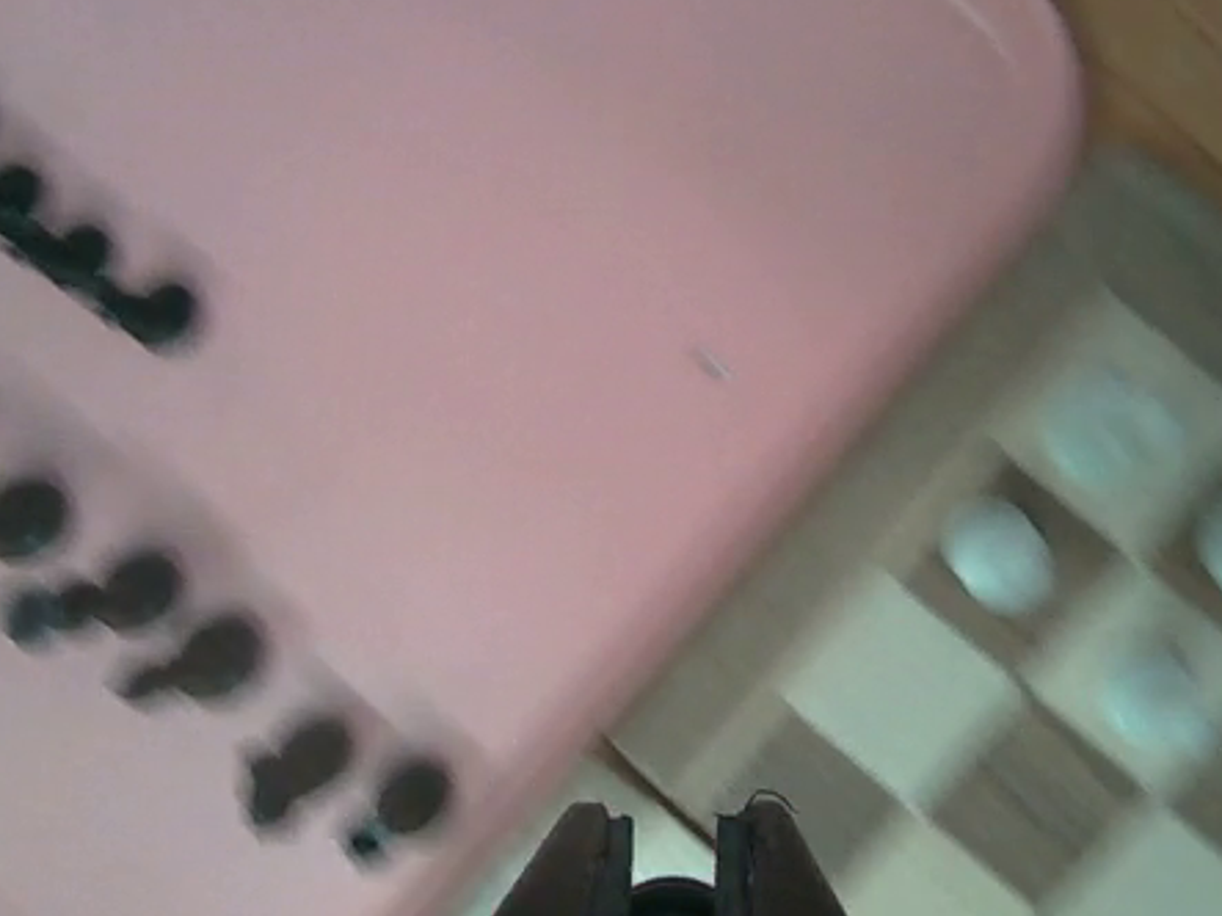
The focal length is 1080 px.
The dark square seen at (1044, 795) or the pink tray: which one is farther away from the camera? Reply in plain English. The pink tray lies farther out.
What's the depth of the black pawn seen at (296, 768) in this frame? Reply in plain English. The camera is 21.9cm from the black pawn seen at (296, 768).
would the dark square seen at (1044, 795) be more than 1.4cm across Yes
